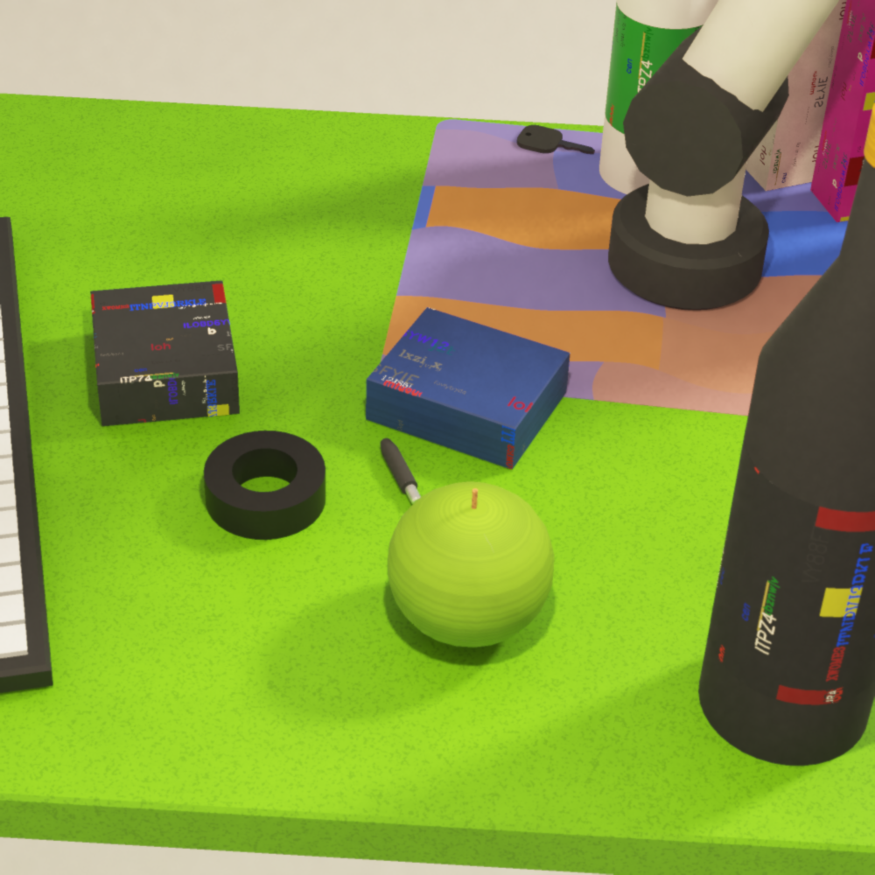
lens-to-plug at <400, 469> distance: 0.935 meters
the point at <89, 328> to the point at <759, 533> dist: 0.438 meters
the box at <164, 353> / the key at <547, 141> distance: 0.334 meters
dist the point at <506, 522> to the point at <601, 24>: 2.449 meters
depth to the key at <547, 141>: 1.183 meters
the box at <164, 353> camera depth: 0.967 meters
